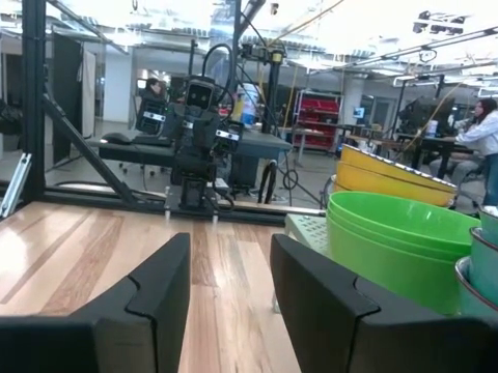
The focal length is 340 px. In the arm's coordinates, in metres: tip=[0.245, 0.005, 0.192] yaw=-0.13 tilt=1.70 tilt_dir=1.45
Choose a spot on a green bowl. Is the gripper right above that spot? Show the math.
Green bowl: pixel (417, 276)
Where the gripper would land: below the picture
Gap right in the picture ≈ 0.137 m
Gap up in the picture ≈ 0.095 m
Picture right, in the arm's axes = (cos(yaw), sin(yaw)) = (cos(-0.13), sin(-0.13)) = (0.992, -0.130)
Picture up, in the arm's axes = (-sin(yaw), cos(yaw)) = (0.130, 0.992)
Move = gap right · picture right + gap up · picture up = 0.137 · (0.992, -0.130) + 0.095 · (0.130, 0.992) = (0.148, 0.076) m
New position = tip + move = (0.245, 0.005) + (0.148, 0.076) = (0.393, 0.081) m
Length of the move = √(0.148² + 0.076²) = 0.166 m
Lined up (within 0.02 m)? 0.166 ≥ 0.02, so no
